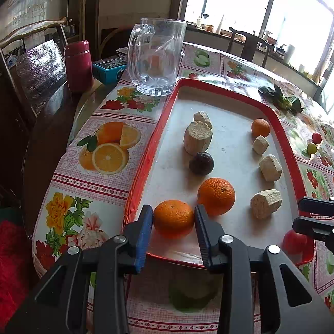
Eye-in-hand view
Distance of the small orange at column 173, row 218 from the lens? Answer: 10.9 centimetres
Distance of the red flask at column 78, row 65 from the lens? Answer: 27.1 centimetres
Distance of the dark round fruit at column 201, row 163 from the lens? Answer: 16.3 centimetres
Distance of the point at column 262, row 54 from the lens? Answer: 102.1 centimetres
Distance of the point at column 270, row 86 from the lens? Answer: 39.0 centimetres
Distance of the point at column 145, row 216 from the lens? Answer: 10.3 centimetres
